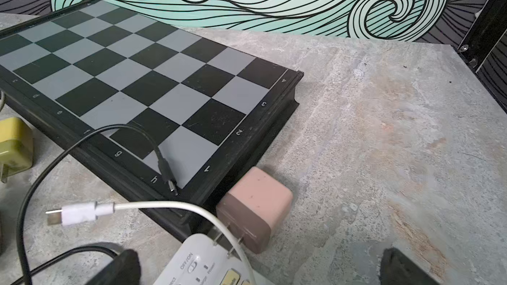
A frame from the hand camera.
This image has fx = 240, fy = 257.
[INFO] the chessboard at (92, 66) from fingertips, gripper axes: 17.3 cm left, 2.3 cm up, 19.1 cm forward
